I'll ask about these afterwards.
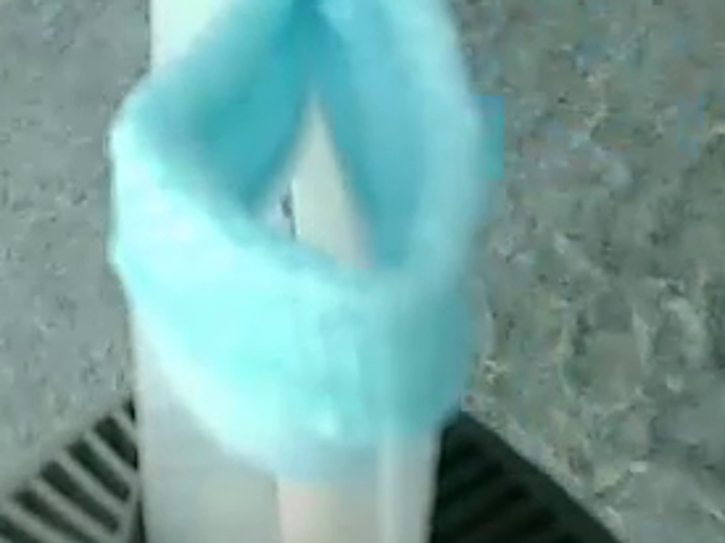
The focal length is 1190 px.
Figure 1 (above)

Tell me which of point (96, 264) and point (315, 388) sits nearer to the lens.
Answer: Point (315, 388)
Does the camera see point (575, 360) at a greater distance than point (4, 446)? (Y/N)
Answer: N
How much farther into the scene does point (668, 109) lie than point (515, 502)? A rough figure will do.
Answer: 23 cm
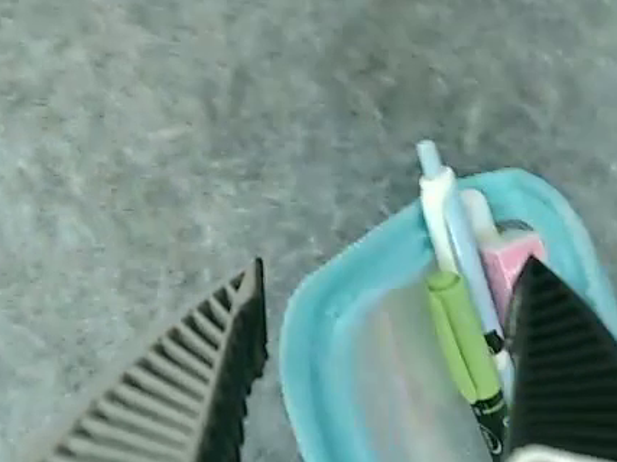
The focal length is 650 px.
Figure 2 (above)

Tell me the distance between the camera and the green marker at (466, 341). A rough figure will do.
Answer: 15 cm
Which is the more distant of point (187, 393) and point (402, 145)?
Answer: Point (402, 145)
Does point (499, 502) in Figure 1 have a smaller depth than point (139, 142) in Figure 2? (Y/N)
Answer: Y
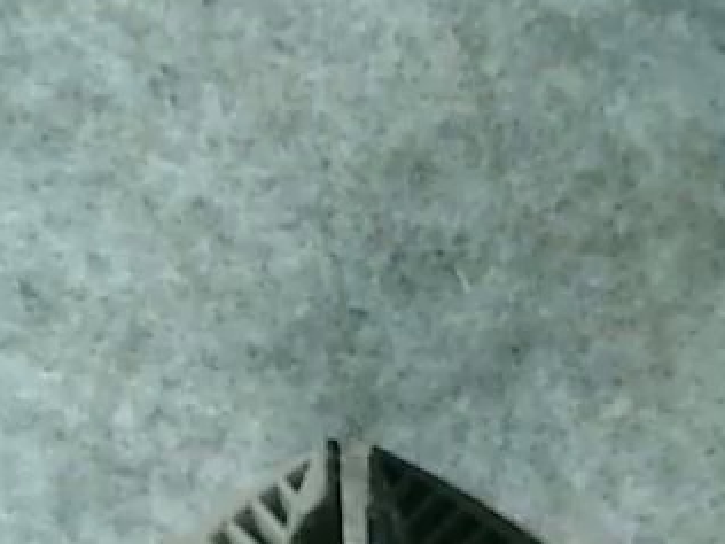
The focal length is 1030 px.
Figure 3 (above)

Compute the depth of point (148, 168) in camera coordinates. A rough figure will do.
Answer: 14 cm
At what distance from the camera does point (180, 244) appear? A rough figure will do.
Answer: 14 cm
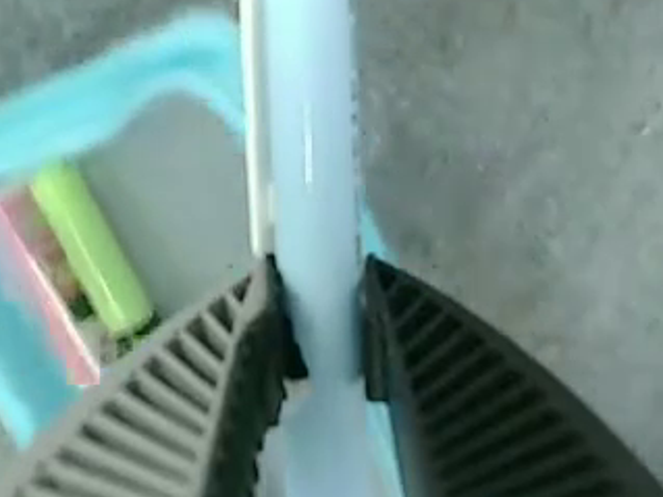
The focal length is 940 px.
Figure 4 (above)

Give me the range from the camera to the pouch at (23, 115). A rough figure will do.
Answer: 23 cm
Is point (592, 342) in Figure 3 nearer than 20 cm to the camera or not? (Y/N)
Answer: Y
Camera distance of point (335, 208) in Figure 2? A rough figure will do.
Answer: 21 cm
